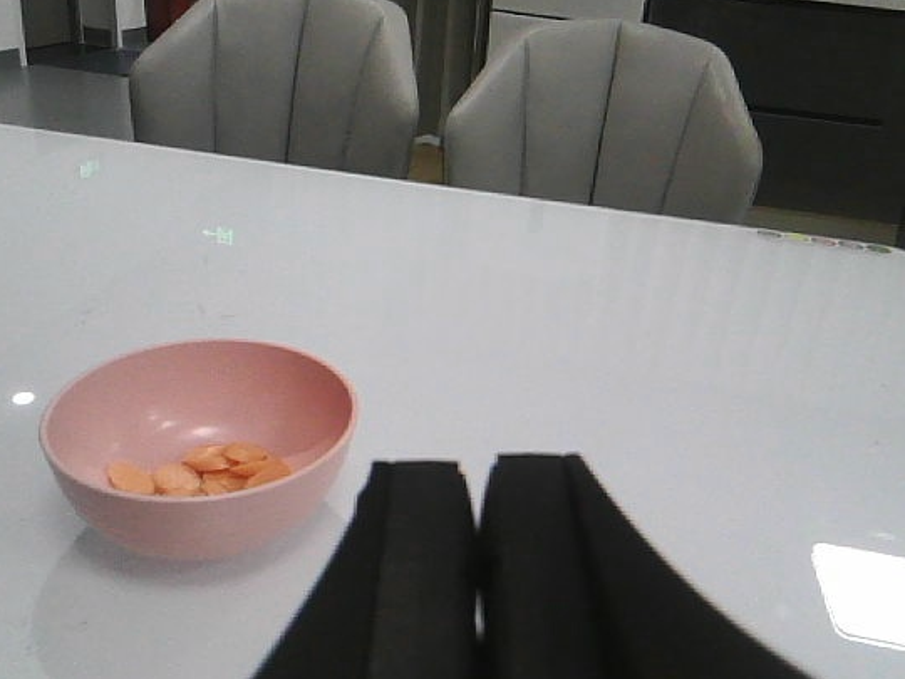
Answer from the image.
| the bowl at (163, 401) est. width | 12.1 centimeters |
